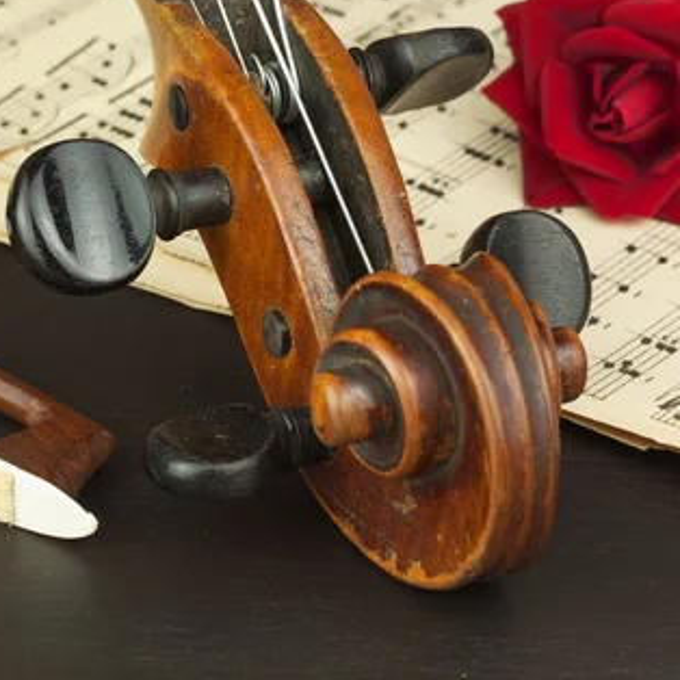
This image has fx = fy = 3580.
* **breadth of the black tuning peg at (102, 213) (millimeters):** 25
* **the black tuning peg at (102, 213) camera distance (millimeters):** 601
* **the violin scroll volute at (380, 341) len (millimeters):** 109
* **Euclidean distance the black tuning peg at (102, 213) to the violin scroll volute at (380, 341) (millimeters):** 53
